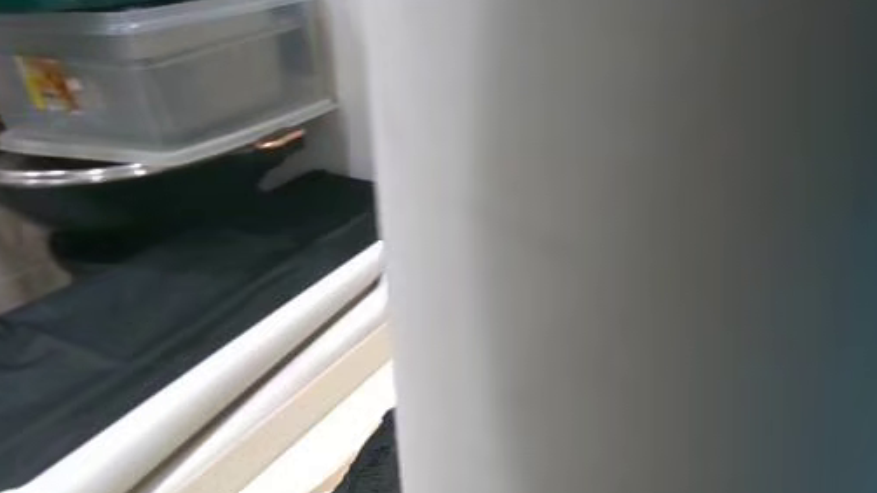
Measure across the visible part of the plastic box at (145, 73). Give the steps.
Actual size ≈ 13.3 cm
Edges: (139, 10), (154, 160)
Size in pixels = √((154 − 139)² + (160 − 10)²) = 151 px
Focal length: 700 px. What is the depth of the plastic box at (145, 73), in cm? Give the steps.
Depth = focal length × actual size / size in pixels = 700 × 13.3 / 151 = 61.7 cm
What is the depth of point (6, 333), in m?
0.566
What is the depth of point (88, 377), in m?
0.517
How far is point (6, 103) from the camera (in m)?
0.689
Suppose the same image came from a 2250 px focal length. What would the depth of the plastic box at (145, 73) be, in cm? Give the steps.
Depth = focal length × actual size / size in pixels = 2250 × 13.3 / 151 = 198.2 cm
